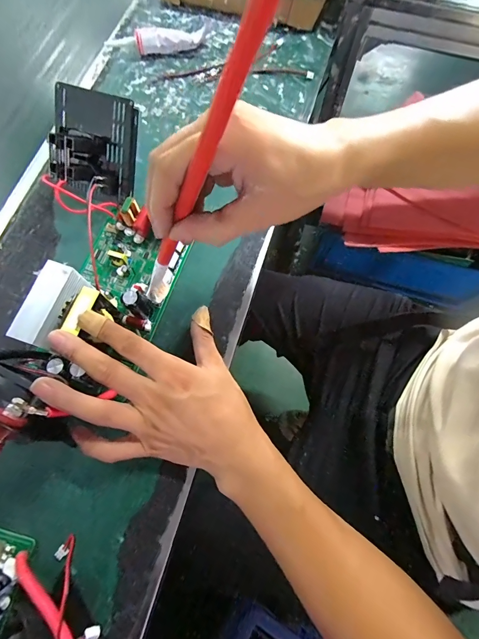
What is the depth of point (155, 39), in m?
0.397
